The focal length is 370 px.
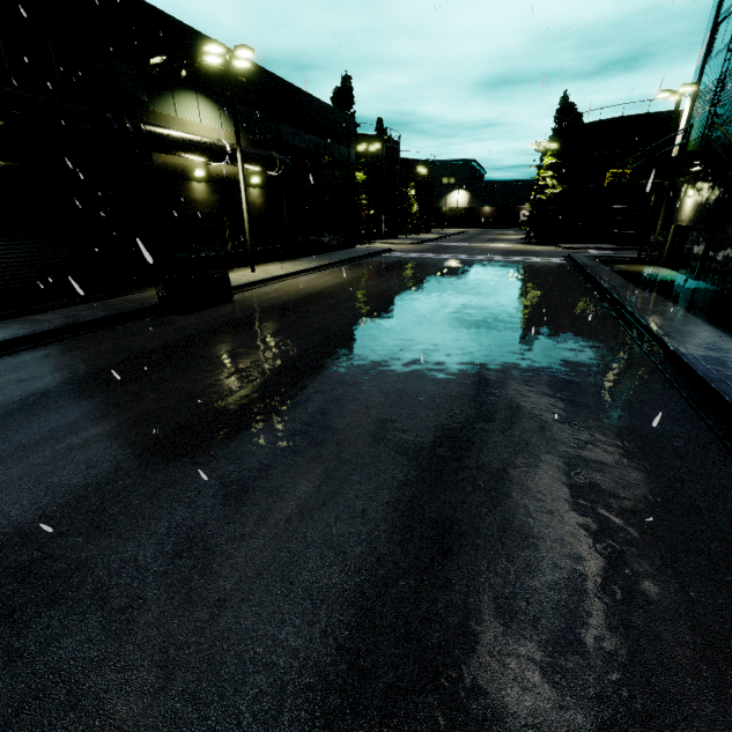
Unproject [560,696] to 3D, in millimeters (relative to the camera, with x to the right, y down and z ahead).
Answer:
(1377, 2342, 2626)

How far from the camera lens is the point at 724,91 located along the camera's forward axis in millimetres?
17860

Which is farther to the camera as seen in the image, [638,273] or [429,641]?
[638,273]

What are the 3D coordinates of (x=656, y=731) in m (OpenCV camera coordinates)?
(1.92, 2.41, 2.45)

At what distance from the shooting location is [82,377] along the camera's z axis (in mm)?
7851

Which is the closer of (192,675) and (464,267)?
(192,675)

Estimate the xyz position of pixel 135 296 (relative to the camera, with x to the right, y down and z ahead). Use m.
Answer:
(-8.97, -2.72, 14.44)

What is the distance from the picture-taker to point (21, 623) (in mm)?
3110

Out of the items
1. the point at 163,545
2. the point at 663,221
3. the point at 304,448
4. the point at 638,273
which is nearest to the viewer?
the point at 163,545

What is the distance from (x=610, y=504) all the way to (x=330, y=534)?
329 centimetres

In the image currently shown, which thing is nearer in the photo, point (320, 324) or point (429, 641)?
point (429, 641)

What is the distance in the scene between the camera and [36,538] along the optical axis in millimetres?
3934

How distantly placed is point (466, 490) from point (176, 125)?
2057cm

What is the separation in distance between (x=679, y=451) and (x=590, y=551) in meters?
2.82

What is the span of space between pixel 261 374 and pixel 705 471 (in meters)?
7.55

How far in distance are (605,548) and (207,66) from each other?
2444cm

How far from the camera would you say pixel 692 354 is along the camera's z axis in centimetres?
824

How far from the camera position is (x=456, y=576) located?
3503mm

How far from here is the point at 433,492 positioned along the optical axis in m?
4.57

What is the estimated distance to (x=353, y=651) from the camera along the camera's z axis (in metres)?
2.90

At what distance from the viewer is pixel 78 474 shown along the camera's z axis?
4897 millimetres

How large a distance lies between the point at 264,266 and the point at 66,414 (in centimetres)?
1807

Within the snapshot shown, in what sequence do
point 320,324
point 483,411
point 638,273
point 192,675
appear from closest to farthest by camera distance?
point 192,675, point 483,411, point 320,324, point 638,273
